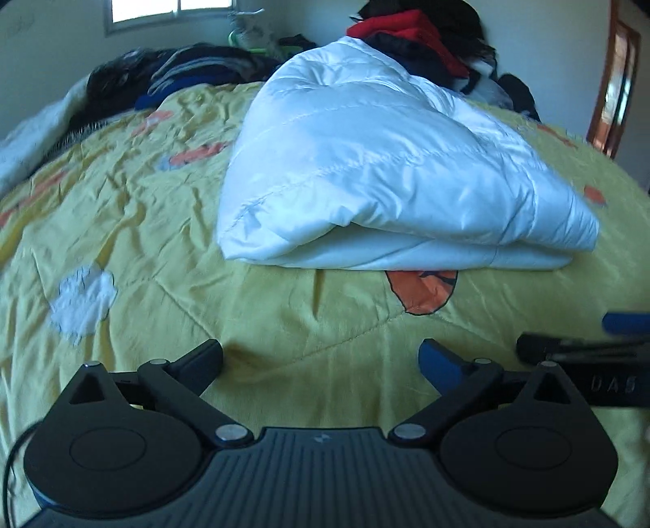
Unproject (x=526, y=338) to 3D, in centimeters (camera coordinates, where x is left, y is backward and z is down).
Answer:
(-11.0, -13.2, 3.6)

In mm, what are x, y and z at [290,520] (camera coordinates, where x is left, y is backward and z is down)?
(5, -37, 40)

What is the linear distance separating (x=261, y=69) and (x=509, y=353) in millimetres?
845

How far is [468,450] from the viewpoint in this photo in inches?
1.95

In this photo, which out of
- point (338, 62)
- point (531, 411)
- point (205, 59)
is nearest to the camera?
point (531, 411)

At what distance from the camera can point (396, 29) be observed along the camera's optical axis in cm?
120.7

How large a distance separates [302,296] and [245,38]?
2192mm

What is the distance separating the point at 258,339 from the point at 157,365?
2.77 inches

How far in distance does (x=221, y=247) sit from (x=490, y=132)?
24.1 cm

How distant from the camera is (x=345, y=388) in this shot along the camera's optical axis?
138 millimetres

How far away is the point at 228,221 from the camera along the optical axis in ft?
0.568

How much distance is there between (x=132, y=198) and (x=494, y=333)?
0.321 metres

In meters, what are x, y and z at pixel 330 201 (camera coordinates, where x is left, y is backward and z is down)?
(-0.005, -0.141, -0.032)

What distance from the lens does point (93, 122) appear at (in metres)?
0.582

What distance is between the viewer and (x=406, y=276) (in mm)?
187

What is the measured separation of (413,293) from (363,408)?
7.8 cm

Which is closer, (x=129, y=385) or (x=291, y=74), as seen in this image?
(x=129, y=385)

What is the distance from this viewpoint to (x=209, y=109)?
0.430m

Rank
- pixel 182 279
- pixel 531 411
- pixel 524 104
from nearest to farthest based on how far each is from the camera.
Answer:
pixel 531 411 → pixel 182 279 → pixel 524 104

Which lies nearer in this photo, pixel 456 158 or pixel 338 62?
pixel 456 158

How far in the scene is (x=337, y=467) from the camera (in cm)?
5.0

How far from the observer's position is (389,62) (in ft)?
0.879

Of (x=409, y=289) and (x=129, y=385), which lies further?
(x=409, y=289)
